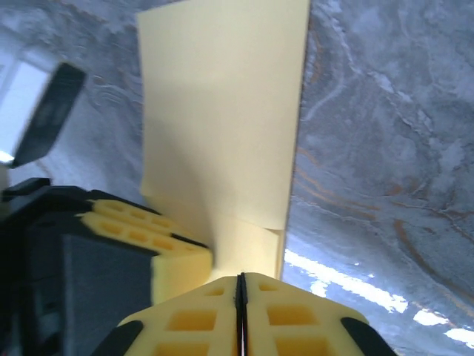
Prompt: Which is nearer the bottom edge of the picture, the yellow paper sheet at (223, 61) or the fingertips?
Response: the fingertips

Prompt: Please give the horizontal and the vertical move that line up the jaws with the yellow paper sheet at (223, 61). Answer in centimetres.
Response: 0.8 cm to the left, 6.4 cm up

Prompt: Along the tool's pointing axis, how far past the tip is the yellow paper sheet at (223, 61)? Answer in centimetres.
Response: 7.4 cm

